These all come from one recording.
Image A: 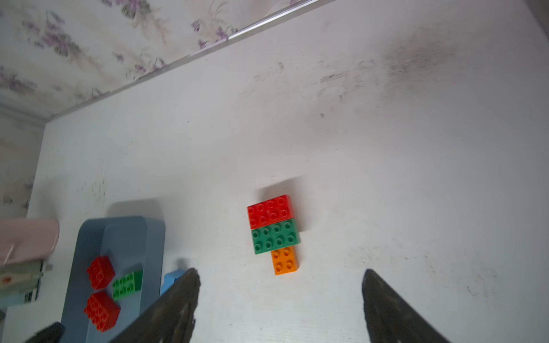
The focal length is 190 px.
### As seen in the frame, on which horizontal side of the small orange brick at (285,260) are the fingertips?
Left.

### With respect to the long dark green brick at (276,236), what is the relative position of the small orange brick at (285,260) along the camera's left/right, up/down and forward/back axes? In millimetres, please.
13 mm right, 34 mm down, 8 mm forward.

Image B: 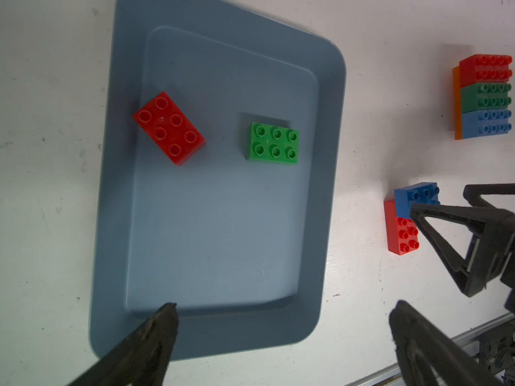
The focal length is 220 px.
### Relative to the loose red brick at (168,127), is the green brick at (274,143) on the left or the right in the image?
Right.

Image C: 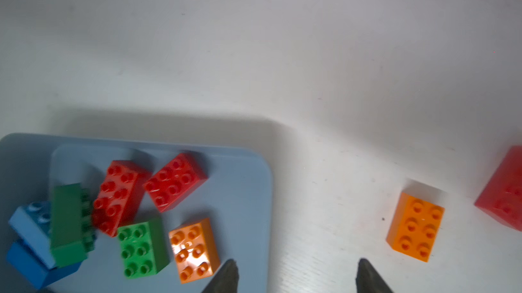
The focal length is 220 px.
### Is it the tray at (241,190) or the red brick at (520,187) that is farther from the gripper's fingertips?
The red brick.

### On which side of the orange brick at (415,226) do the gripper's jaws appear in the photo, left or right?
Left.

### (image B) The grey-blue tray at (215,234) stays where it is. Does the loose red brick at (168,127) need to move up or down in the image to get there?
Down.

